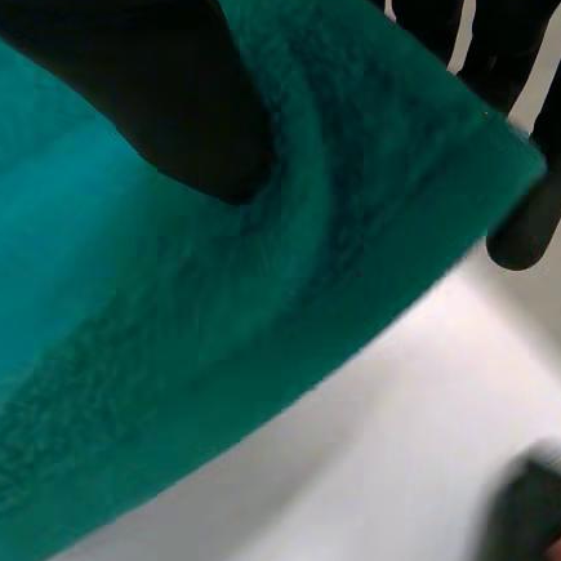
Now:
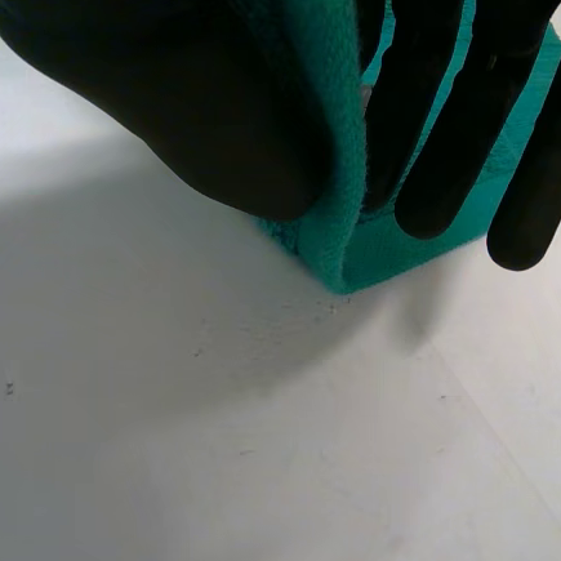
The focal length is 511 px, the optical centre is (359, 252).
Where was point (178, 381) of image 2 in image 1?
out of view
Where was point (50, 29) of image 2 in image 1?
on the gripper
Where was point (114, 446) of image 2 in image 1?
out of view
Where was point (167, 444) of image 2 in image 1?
out of view
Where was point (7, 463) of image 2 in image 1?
out of view
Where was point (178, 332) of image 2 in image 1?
out of view
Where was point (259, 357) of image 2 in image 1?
out of view
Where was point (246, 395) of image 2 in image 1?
out of view
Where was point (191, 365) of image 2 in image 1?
out of view
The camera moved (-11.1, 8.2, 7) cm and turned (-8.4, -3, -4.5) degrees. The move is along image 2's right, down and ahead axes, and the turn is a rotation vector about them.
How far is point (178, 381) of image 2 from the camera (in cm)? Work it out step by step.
In image 1: out of view, so can't triangulate
Estimated depth: about 11.1 cm
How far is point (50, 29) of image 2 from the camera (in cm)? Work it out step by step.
In image 1: it moves with the camera, so can't triangulate
Estimated depth: about 5.3 cm
